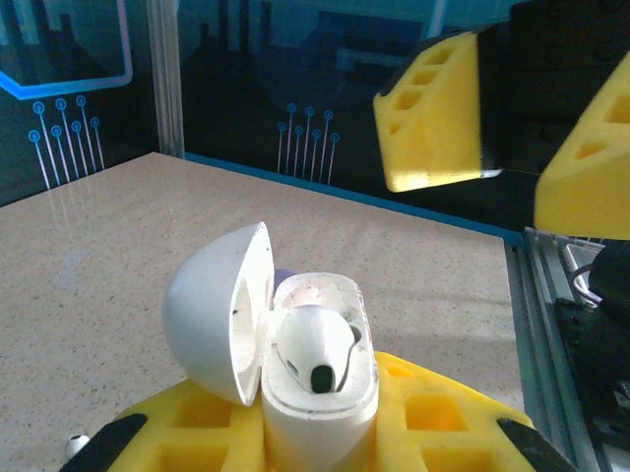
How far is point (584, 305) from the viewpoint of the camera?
468mm

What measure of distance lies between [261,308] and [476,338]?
0.393 metres

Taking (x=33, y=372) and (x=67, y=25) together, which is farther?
(x=67, y=25)

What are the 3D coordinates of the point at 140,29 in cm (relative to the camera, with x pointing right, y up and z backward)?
(-32.4, 38.2, -70.4)

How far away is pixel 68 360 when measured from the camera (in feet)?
1.095

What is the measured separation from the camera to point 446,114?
0.446ft

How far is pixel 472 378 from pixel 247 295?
35.6 cm

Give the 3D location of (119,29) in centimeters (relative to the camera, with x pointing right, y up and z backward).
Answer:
(-34.3, 36.1, -66.6)

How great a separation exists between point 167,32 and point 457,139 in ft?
2.495

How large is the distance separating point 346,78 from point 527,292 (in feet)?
1.476

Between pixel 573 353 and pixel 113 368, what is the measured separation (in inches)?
17.75

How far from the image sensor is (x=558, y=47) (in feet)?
0.448

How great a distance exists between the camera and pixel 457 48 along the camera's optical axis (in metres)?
0.135

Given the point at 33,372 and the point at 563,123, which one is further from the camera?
the point at 33,372

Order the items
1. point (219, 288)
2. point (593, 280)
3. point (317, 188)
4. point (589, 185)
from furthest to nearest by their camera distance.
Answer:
point (317, 188) → point (593, 280) → point (589, 185) → point (219, 288)

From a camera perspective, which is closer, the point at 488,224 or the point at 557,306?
the point at 557,306

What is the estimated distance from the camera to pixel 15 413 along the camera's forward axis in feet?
0.945

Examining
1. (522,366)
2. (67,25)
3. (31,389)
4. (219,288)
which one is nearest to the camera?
(219,288)

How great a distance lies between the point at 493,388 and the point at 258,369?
358 millimetres

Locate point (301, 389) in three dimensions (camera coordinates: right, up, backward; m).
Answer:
(-0.002, -0.025, -0.061)

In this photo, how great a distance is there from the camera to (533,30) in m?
0.140

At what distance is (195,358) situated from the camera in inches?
2.32

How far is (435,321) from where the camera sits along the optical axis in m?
0.430
